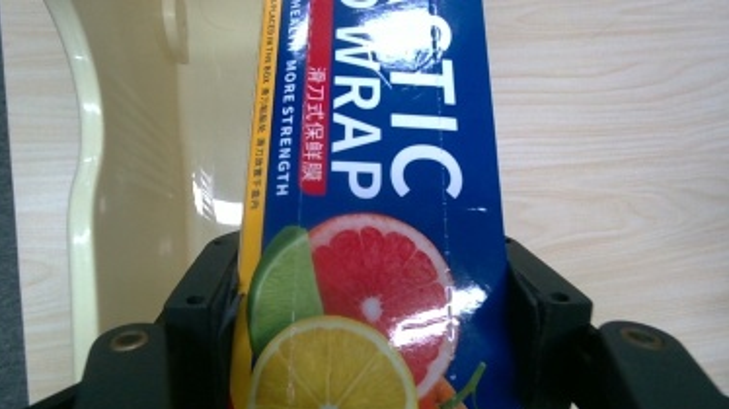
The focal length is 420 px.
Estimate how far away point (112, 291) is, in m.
0.177
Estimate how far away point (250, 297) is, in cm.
8.3
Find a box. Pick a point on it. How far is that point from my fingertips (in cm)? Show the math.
Where the fingertips would meet: pixel (354, 262), depth ≈ 11.4 cm
Box: pixel (373, 369), depth ≈ 7.8 cm
Forward = object depth − fingertip depth = 7.8 − 11.4 = -3.6 cm
Right of the fingertips ≈ 0.1 cm
Down from the fingertips ≈ 1.8 cm
Straight-line distance = √(forward² + right² + down²) = √((-3.6)² + 0.1² + 1.8²) = 4.0 cm
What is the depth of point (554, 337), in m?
0.073
